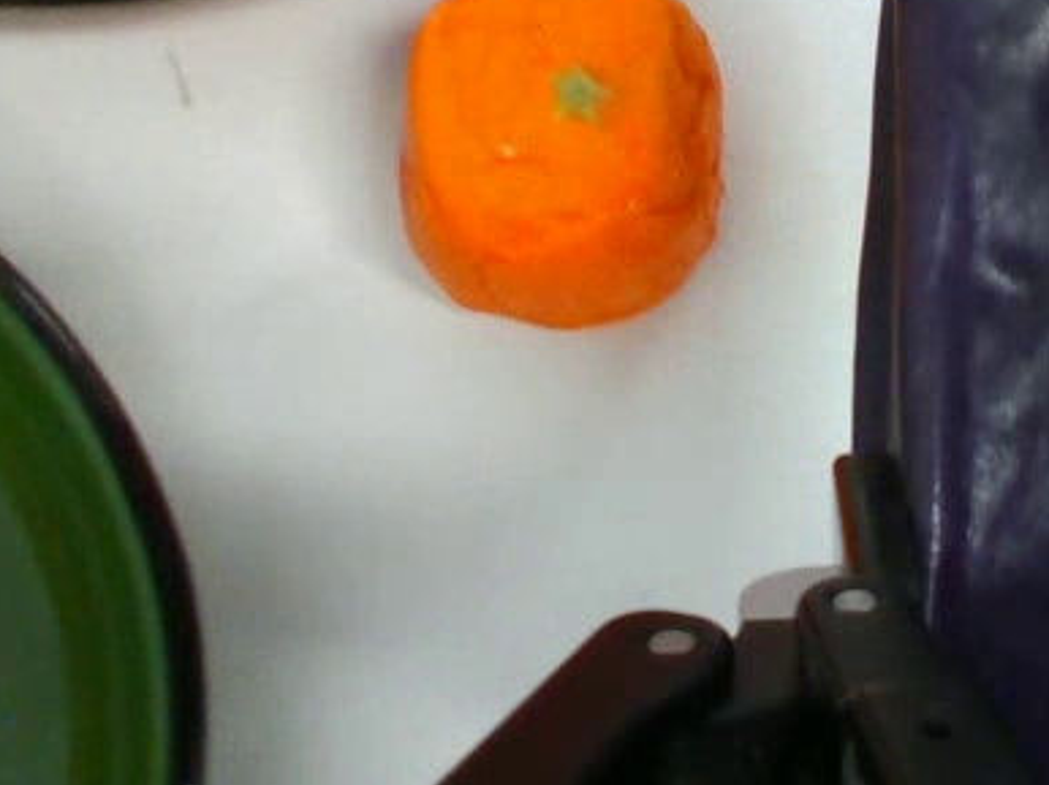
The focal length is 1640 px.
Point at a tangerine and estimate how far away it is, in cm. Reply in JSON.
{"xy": [561, 142], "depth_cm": 26.1}
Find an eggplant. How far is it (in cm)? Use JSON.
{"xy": [1028, 300], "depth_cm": 18.2}
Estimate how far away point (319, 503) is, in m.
0.294
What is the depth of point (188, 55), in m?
0.302
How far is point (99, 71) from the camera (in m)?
0.300
